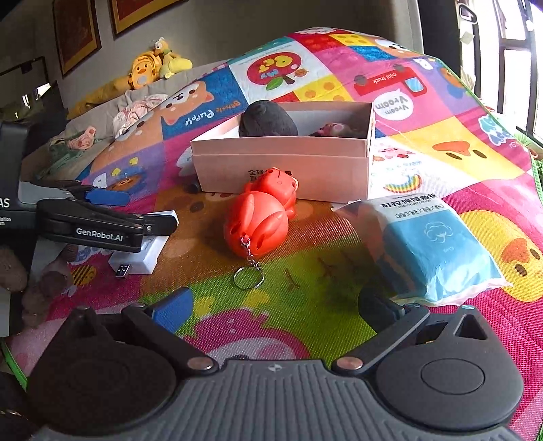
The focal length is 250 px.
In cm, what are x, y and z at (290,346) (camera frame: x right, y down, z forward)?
(0.9, 7.0, 13.9)

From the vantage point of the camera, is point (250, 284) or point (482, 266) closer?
point (482, 266)

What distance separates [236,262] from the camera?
204 mm

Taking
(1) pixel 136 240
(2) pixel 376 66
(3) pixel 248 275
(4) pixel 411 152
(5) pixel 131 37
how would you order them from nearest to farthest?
(1) pixel 136 240 → (3) pixel 248 275 → (4) pixel 411 152 → (2) pixel 376 66 → (5) pixel 131 37

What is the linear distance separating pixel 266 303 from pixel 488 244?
20.2cm

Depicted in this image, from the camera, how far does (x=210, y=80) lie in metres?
0.54

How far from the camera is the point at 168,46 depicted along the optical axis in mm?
1214

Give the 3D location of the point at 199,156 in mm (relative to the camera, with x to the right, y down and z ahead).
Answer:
(-88, -85, 278)

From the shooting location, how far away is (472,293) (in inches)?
4.38

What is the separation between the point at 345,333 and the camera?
140mm

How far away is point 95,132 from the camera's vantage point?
1453mm

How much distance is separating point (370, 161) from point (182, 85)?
1350 millimetres

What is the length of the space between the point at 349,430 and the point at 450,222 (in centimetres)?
14.6

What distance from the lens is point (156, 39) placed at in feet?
3.91

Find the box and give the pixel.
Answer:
(285, 166)

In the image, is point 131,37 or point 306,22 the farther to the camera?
point 131,37

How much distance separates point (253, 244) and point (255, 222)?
0.01m

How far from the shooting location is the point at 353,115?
35.8 cm
